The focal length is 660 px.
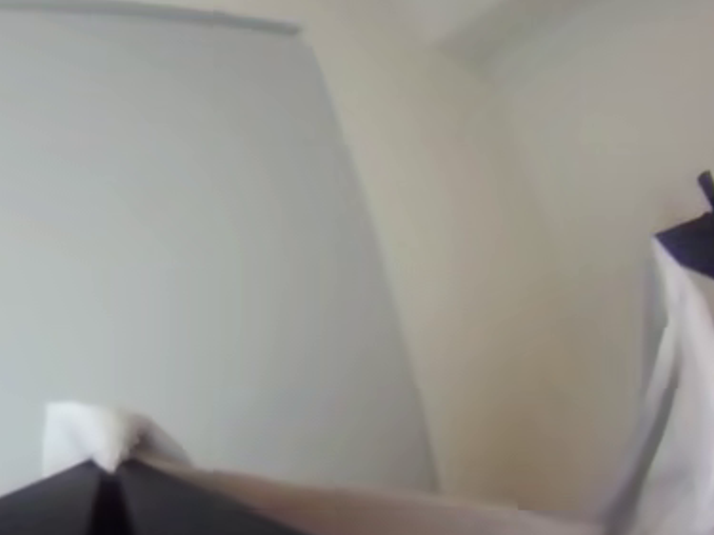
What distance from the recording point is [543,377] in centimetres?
189.3

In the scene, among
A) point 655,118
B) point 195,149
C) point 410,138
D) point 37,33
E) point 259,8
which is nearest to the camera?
point 37,33

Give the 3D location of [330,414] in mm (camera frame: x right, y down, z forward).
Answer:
(-43, 266, 1195)

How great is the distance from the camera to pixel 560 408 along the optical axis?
1.950 m

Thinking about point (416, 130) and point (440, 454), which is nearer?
point (440, 454)

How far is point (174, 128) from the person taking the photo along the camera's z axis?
1.104 metres

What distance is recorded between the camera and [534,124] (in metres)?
2.160

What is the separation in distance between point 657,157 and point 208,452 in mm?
1664

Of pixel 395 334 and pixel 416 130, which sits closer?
pixel 395 334

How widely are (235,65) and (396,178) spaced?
0.485 m

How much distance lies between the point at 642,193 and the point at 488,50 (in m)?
0.671

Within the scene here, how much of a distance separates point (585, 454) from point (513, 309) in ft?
1.918

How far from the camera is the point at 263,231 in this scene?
1.191 m

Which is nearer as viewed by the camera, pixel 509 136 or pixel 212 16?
pixel 212 16

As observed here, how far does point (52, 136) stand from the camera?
36.28 inches

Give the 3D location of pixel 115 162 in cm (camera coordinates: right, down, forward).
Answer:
(-38.1, -17.2, 99.5)

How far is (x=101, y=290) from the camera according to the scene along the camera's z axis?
0.912 meters

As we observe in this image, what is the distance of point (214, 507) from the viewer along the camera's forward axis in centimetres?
7.3

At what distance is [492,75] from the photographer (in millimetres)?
2220

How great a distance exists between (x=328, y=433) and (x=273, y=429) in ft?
0.440

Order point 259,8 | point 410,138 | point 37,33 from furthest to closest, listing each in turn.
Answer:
point 410,138 → point 259,8 → point 37,33

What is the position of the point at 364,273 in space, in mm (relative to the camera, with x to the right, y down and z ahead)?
(16, 12, 1374)

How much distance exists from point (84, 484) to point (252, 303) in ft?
3.462
